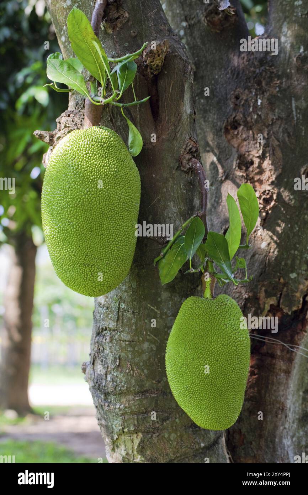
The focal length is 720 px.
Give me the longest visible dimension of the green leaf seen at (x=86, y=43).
That's around 0.5 ft.
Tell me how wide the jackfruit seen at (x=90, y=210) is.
About 0.6 ft, judging by the image.
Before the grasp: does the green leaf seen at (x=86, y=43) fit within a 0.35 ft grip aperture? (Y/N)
Y
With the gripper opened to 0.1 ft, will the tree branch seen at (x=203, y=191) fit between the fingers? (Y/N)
Y
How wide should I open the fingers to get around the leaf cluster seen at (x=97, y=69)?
My estimate is 0.7 ft.
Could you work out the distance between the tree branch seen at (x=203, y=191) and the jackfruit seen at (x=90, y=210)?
The distance is about 0.9 ft.
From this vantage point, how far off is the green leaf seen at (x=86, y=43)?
Roughly 4.9 ft.
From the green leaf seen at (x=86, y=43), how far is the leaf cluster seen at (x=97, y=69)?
Somewhere around 0.2 ft.
